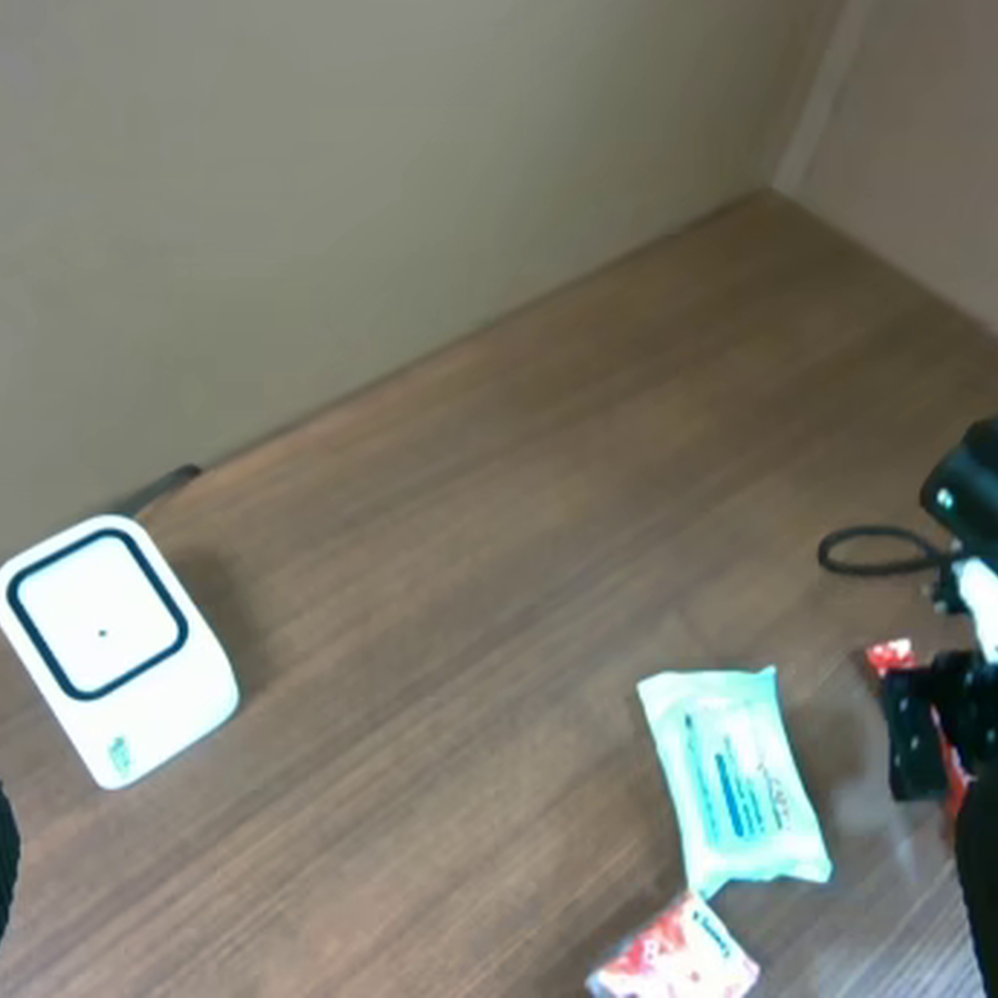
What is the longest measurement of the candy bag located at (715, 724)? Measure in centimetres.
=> 12.3
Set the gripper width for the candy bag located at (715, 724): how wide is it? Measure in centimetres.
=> 7.2
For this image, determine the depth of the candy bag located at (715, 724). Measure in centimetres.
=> 56.1
